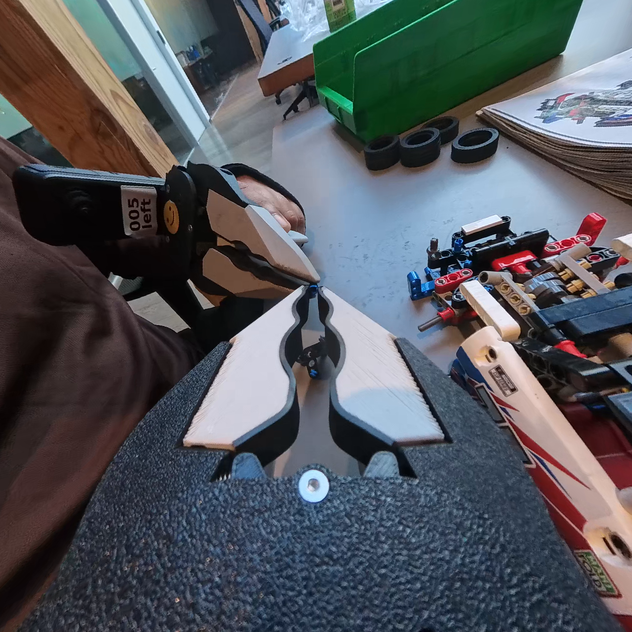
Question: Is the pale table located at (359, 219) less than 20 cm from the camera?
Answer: no

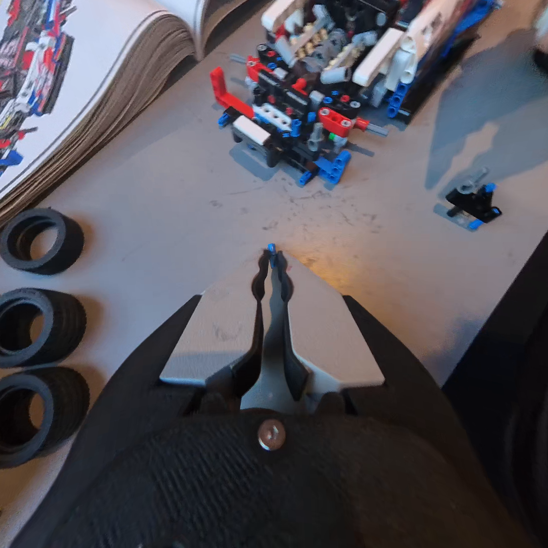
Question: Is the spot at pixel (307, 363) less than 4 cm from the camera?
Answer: no

